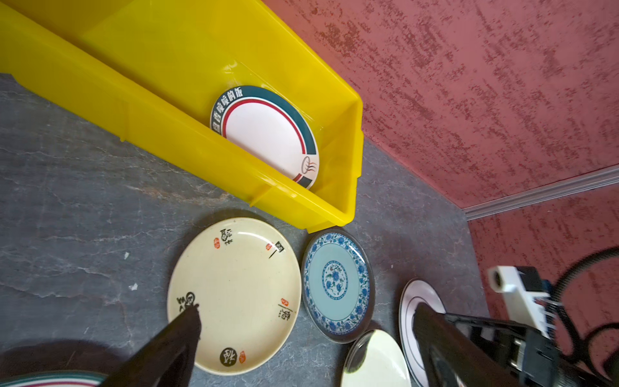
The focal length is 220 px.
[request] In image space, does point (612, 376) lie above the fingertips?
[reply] no
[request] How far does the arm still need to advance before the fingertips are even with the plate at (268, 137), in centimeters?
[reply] 28.6
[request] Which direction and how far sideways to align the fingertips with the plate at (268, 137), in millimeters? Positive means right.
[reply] -58
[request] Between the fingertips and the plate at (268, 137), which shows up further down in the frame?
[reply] the fingertips
